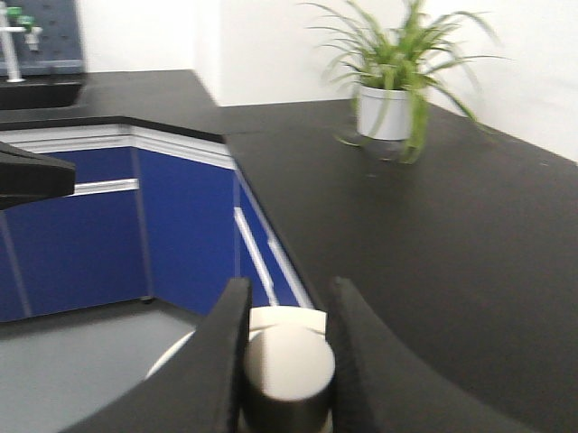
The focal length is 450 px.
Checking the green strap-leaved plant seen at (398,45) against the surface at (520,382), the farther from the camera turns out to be the green strap-leaved plant seen at (398,45).
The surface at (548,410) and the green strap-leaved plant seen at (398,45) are 81.9 centimetres apart.
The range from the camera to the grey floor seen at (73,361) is 140.3 centimetres.
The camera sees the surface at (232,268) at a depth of 134.1 centimetres.
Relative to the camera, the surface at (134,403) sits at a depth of 6.5 centimetres.
